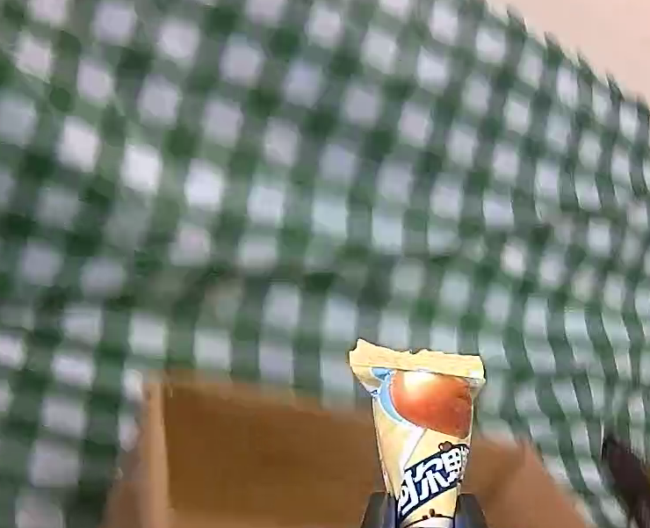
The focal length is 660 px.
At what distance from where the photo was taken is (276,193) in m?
0.609

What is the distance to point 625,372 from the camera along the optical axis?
2.636ft

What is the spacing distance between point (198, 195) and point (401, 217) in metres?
0.206

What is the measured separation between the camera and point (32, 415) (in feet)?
1.471

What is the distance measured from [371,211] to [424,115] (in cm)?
11.4

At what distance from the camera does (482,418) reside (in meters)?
0.672

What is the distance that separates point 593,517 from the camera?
63.8cm

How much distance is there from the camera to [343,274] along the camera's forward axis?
0.651 meters

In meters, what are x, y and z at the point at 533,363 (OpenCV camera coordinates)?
(0.240, 0.113, 0.722)

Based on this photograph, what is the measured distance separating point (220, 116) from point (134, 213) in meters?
0.118

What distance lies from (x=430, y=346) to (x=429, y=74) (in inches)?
11.37

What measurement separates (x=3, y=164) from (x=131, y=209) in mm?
119

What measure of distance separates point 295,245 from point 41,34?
11.83 inches

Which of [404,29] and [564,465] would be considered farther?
[564,465]

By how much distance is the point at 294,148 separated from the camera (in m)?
0.615

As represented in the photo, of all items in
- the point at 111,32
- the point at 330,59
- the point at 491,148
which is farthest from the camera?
the point at 491,148

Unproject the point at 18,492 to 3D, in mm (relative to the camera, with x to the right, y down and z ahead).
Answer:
(-207, 141, 380)

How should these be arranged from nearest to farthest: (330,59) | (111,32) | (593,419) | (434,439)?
(434,439), (111,32), (330,59), (593,419)

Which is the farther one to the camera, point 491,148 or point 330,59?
point 491,148

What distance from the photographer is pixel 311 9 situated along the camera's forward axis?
0.588 m

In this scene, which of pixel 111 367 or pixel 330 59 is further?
pixel 330 59

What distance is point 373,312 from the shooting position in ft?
2.219

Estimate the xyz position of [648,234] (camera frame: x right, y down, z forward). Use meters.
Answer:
(0.430, -0.049, 0.804)
